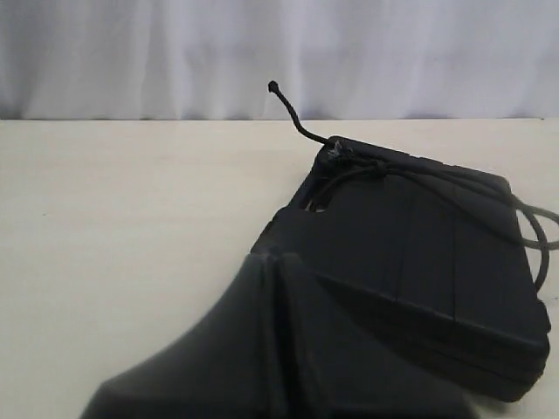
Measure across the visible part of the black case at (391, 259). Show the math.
Actual size ≈ 23.5 cm
Edges: (292, 200), (548, 352)
Size in the image = √((548 − 292)² + (352 − 200)²) = 298 px
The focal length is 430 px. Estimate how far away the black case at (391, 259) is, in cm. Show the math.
Depth = focal length × actual size ÷ size in the image = 430 × 23.5 ÷ 298 = 33.9 cm
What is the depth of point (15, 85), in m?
0.601
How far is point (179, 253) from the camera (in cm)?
41.4
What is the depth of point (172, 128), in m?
0.650
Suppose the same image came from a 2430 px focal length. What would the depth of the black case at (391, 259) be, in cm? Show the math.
Depth = focal length × actual size ÷ size in the image = 2430 × 23.5 ÷ 298 = 191.6 cm
